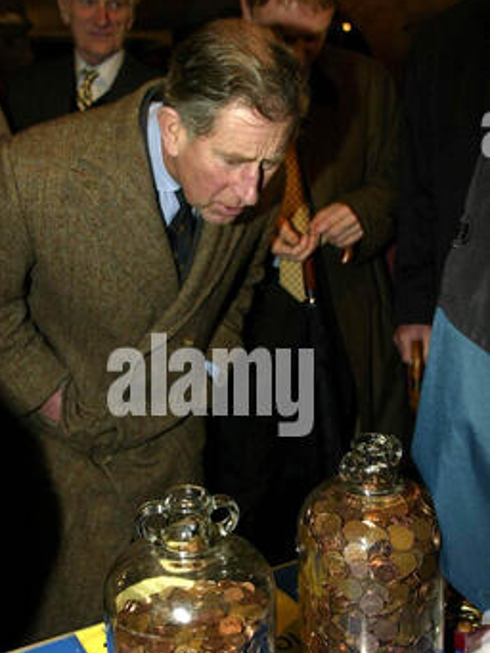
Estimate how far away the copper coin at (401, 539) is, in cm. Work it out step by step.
Edge pixels: (400, 524), (400, 551)
Actual size ≈ 2.6 cm
Size in the image = 551 - 524 = 27 px
Focal length ≈ 850 px
Distance from the camera = focal length × actual size / size in the image = 850 × 2.6 / 27 = 81.9 cm
